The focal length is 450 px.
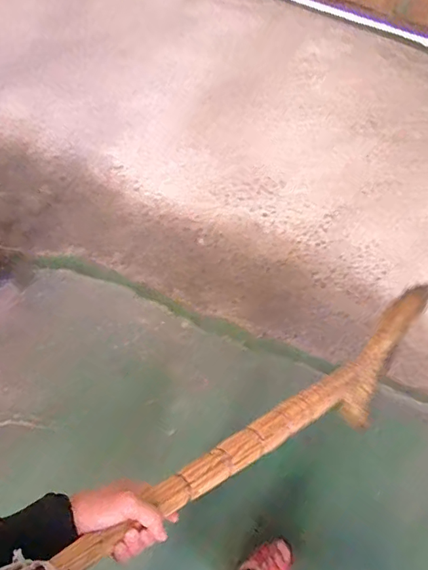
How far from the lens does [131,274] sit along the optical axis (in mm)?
1768

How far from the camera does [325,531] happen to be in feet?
5.079

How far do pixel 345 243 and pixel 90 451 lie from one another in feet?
3.948

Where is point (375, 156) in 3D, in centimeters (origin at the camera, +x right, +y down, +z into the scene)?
(67.3, -52.4, 199.2)

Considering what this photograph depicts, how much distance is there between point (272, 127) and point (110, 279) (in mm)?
969

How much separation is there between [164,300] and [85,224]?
0.485 metres

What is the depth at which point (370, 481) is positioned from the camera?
156.8cm

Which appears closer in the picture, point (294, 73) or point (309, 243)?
point (309, 243)

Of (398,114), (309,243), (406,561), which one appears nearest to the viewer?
(406,561)

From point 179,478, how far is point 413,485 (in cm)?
138.3

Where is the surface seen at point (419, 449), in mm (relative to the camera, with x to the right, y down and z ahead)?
(725, 585, 1556)

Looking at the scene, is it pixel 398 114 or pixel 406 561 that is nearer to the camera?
pixel 406 561

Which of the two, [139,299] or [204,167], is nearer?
[139,299]

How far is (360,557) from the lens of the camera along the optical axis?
149.3 cm

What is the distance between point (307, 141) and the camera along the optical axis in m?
2.018

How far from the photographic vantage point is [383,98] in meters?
2.196

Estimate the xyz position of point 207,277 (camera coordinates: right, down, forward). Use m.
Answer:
(-0.027, -0.023, 1.758)

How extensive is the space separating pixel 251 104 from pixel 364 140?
51.7 cm

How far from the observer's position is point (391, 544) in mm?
1475

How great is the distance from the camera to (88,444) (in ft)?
5.017

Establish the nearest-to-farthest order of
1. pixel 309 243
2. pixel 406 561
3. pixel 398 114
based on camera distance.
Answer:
pixel 406 561
pixel 309 243
pixel 398 114

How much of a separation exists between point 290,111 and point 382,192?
0.548 m

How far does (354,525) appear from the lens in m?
1.538
